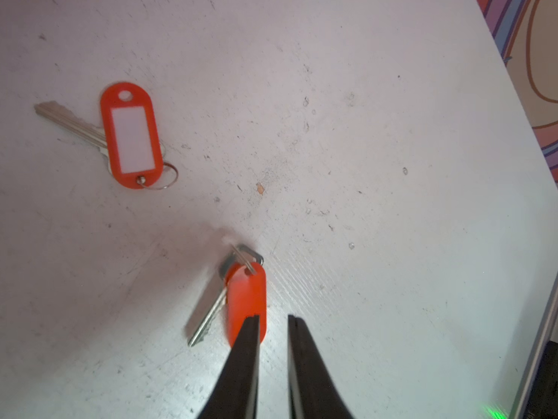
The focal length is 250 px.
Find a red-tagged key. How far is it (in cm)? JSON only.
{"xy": [246, 286], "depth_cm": 13.2}
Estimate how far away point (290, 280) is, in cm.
15.5
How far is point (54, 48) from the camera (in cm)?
11.4
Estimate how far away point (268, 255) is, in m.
0.150
